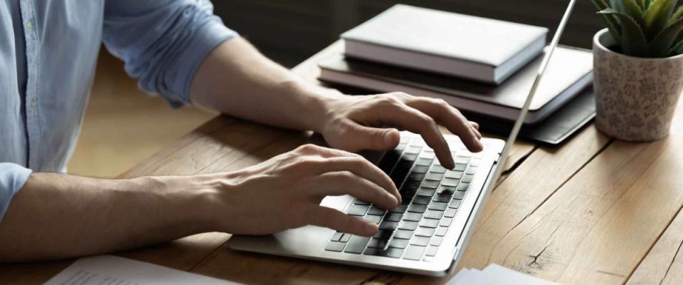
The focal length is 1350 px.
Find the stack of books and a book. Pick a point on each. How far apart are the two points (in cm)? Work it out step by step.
Stack of books: pixel (460, 63), depth ≈ 161.6 cm
Book: pixel (474, 93), depth ≈ 159.3 cm
Gap across the image ≈ 4.0 cm
Depth gap = 161.6 − 159.3 = 2.3 cm
Total distance = √(gap across the image² + depth gap²) = √(4.0² + 2.3²) = 4.6 cm
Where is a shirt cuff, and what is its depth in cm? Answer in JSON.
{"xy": [199, 54], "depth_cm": 169.2}
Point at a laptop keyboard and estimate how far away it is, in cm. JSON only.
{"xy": [416, 206], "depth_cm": 137.1}
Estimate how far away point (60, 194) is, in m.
1.315
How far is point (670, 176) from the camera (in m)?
1.450
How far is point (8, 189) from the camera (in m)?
1.297
